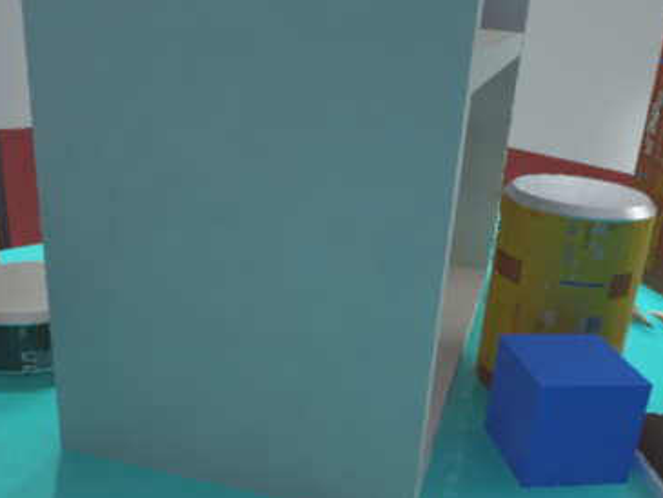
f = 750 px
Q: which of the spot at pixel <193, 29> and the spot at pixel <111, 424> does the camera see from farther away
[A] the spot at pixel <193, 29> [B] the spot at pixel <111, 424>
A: B
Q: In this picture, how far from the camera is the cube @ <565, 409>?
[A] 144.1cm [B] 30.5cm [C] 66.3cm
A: B
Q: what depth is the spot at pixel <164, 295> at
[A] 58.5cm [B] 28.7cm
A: B
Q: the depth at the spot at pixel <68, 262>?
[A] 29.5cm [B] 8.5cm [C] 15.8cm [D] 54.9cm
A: A
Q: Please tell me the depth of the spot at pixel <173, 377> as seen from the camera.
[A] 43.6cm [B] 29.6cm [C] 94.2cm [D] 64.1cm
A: B
